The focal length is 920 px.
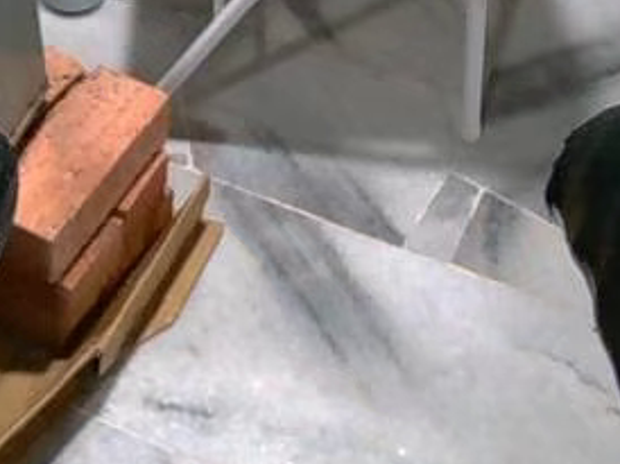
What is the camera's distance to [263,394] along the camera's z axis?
2.981 feet

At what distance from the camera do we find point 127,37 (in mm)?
1161

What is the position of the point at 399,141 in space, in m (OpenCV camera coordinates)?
(0.106, -0.111, 1.122)

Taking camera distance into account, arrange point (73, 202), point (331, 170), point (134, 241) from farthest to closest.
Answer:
point (331, 170)
point (134, 241)
point (73, 202)

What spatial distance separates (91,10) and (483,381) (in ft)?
2.225

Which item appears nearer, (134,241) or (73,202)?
(73,202)

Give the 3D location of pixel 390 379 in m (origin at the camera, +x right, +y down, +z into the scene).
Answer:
(0.075, 0.142, 0.937)

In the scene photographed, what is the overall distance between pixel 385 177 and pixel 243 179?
167 millimetres

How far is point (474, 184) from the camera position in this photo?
1.098 meters

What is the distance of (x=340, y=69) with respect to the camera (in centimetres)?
118.5

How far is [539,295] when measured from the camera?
1.019m

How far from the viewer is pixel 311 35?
1220 millimetres

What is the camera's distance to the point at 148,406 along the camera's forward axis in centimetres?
88.6

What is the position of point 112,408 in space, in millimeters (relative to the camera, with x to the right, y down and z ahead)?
(-190, 166, 879)

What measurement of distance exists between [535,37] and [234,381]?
669 millimetres

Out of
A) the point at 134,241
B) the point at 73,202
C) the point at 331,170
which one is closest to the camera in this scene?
the point at 73,202

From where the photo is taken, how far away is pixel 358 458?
88.7 centimetres

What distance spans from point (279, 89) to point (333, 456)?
47.2cm

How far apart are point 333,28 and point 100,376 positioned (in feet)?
1.924

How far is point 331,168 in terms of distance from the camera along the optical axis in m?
1.084

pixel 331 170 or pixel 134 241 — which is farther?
pixel 331 170

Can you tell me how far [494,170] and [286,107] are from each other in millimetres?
261
